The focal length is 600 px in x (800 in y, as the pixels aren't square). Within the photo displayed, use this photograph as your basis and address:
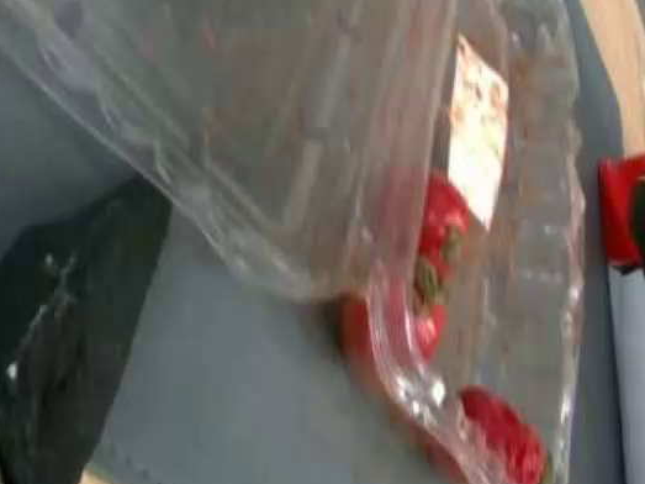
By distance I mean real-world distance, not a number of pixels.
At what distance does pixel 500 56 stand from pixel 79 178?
18.3 cm

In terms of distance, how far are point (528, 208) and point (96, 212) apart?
0.541 feet

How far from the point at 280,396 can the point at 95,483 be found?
4.6 centimetres

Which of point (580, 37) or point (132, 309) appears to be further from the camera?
point (580, 37)

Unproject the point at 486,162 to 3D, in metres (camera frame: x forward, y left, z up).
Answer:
(0.212, -0.059, 0.022)

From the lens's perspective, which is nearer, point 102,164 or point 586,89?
point 102,164

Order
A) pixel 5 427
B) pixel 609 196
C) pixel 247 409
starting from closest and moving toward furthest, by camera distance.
1. pixel 5 427
2. pixel 247 409
3. pixel 609 196

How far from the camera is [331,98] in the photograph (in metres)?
0.17

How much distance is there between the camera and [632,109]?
0.56 m

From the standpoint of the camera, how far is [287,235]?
0.486ft

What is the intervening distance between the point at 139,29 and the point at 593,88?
15.86 inches

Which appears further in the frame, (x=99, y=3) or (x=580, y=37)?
(x=580, y=37)

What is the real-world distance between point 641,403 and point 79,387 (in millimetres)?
316

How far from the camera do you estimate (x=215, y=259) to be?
0.430ft

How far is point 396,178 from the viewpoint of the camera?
0.14 metres

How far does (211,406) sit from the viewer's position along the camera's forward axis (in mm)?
126

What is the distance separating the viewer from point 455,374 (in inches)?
7.46

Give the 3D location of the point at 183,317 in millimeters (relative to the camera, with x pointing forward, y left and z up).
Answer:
(123, 28, -11)

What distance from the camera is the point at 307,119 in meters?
0.16

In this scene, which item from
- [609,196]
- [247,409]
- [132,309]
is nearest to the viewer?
[132,309]

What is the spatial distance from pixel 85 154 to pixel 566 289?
0.521 feet

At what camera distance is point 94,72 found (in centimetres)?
11.5

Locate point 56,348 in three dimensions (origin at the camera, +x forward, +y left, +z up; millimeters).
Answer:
(84, 36, -11)
